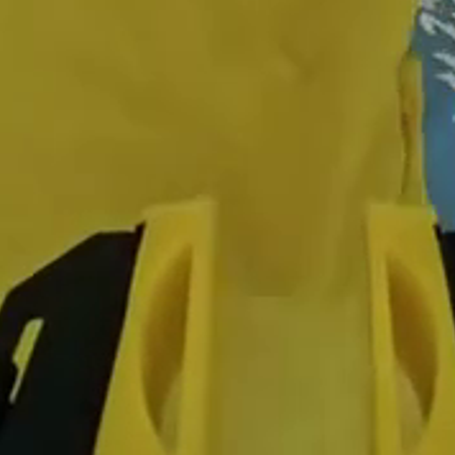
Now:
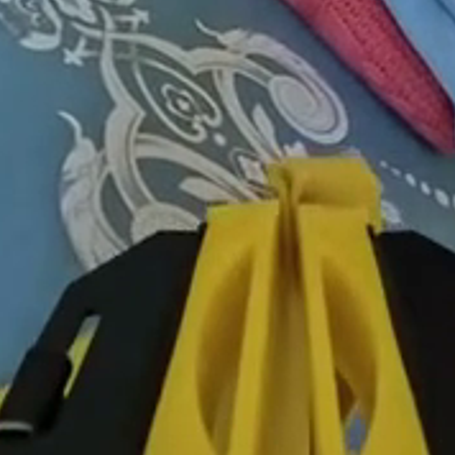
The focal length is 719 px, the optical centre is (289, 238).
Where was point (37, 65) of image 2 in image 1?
out of view
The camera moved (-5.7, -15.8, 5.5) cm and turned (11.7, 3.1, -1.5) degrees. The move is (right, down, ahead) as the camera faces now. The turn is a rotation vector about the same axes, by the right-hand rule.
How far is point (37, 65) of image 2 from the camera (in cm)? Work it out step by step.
In image 1: out of view, so can't triangulate
Depth ~ 34.4 cm
